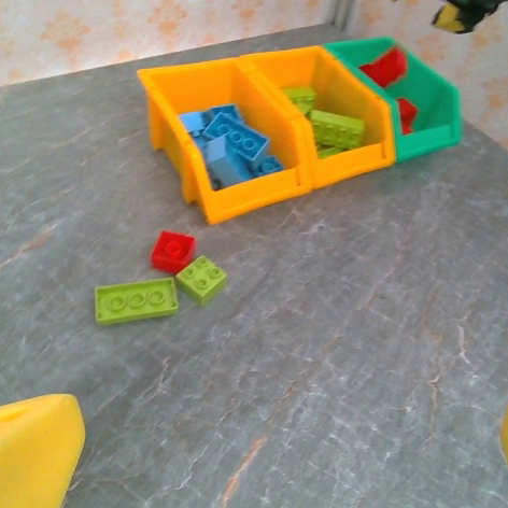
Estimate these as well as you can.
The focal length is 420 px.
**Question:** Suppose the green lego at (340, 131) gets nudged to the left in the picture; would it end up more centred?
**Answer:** yes

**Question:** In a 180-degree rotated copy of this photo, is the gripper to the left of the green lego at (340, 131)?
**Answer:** no

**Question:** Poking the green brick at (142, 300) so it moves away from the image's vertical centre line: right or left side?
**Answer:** right

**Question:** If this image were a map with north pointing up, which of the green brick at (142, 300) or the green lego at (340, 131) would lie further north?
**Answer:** the green lego

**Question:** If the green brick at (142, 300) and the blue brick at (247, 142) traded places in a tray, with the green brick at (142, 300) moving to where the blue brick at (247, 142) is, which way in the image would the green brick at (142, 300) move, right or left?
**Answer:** right

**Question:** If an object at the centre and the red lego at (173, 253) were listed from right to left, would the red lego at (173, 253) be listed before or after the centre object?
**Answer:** after

